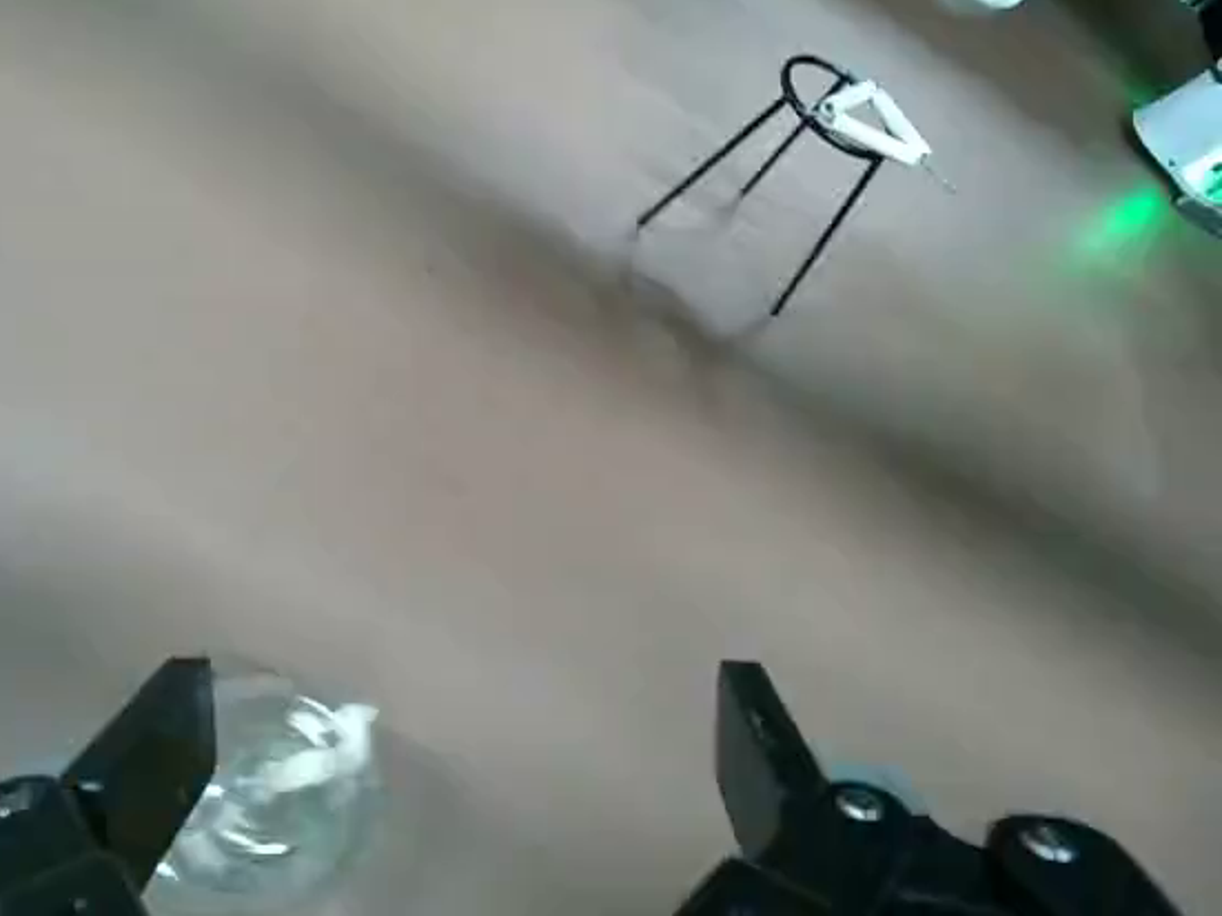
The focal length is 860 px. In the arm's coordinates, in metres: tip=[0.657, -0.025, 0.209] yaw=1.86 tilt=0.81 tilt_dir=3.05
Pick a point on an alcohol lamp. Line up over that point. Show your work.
Alcohol lamp: pixel (280, 784)
Where the gripper would land: (298, 834)
Offset right in the image ≈ -0.009 m
Offset up in the image ≈ 0.016 m
Image right, in the arm's axes = (cos(yaw), sin(yaw)) = (cos(1.86), sin(1.86)) = (-0.285, 0.958)
Image up, in the arm's axes = (-sin(yaw), cos(yaw)) = (-0.958, -0.285)
Move = offset right × image right + offset up × image up = -0.009 × (-0.285, 0.958) + 0.016 × (-0.958, -0.285) = (-0.013, -0.013) m
New position = tip + move = (0.657, -0.025) + (-0.013, -0.013) = (0.644, -0.038) m
Distance to move = √((-0.013)² + (-0.013)²) = 0.018 m
Lined up before moving (within 0.02 m)? 0.018 < 0.02, so yes
